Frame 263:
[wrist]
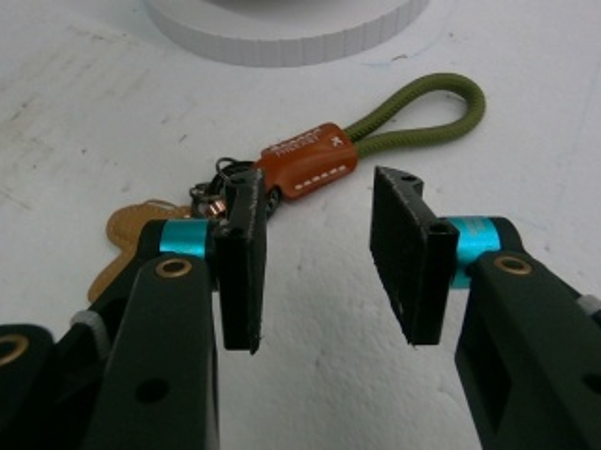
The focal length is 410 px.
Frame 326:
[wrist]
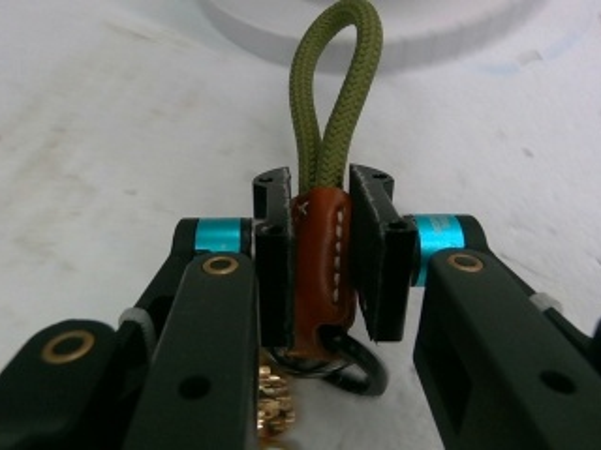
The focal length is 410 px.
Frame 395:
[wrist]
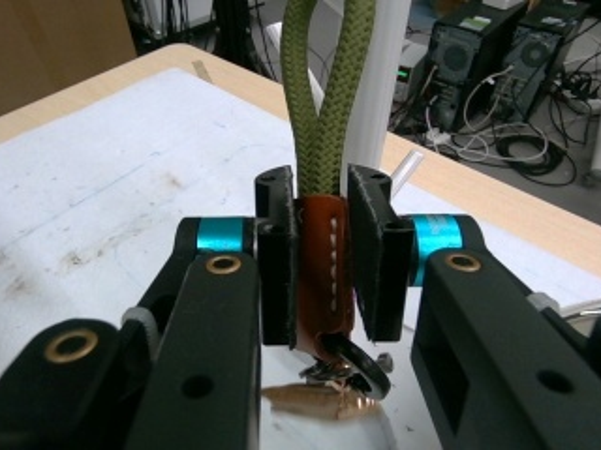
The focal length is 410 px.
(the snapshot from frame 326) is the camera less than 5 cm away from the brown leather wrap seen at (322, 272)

No

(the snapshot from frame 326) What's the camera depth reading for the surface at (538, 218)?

12.4 cm

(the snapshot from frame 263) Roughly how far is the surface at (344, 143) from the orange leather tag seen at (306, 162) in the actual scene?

1.6 cm

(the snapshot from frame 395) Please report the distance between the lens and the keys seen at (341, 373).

10.2 cm

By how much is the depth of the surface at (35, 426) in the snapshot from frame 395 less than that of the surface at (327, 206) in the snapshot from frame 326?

5.3 cm

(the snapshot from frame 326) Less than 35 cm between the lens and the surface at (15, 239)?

Yes

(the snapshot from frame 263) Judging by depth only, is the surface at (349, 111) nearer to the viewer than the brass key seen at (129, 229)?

No

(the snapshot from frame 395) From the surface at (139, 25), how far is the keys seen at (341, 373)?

212.9 cm

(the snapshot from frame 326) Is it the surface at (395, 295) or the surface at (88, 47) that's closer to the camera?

The surface at (395, 295)

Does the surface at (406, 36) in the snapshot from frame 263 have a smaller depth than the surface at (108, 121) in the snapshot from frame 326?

No

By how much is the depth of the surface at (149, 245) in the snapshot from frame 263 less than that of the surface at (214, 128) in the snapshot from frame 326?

6.8 cm

